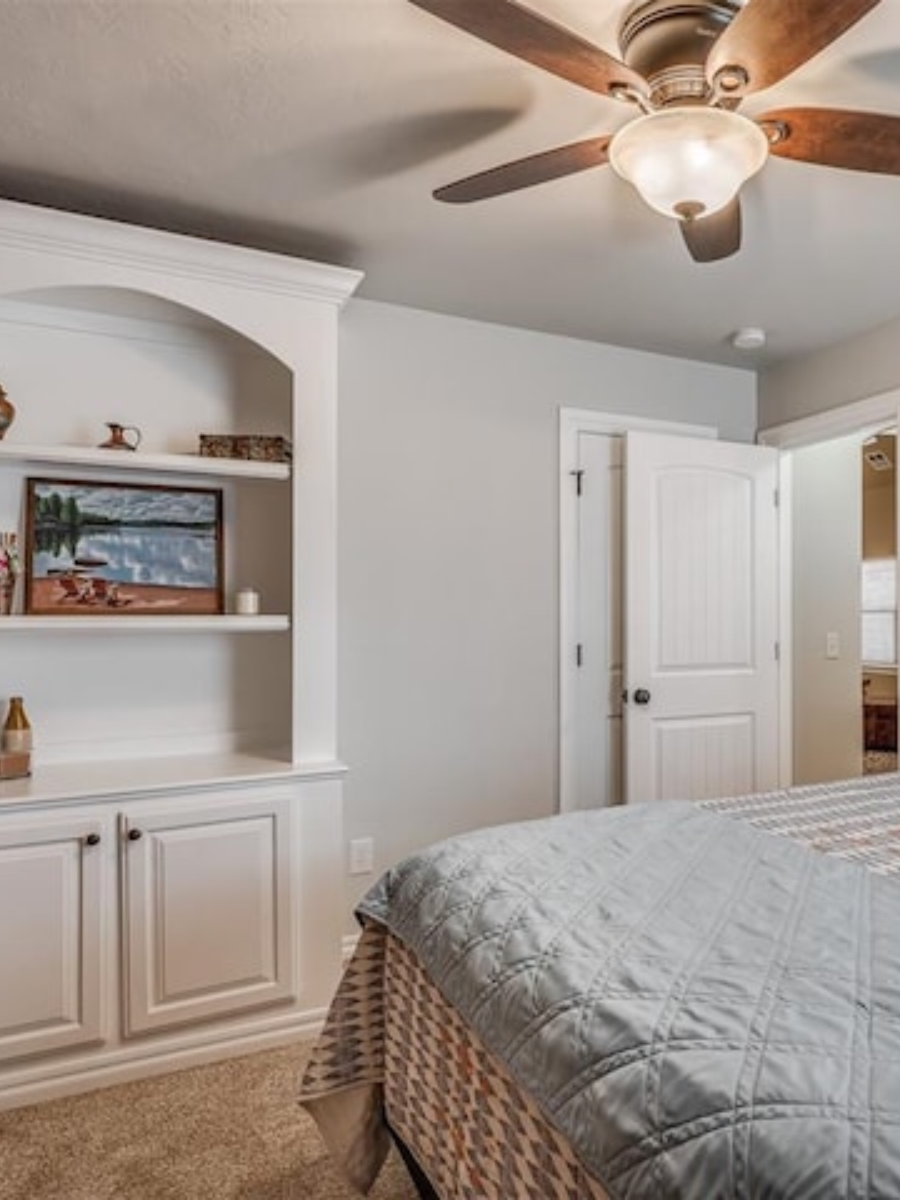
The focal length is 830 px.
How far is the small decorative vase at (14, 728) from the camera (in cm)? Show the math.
Edge pixels: (16, 695), (16, 753)
Real span ≈ 16.7 cm
Apparent span = 753 − 695 = 58 px
Depth = focal length × real span ÷ apparent span = 830 × 16.7 ÷ 58 = 239.0 cm
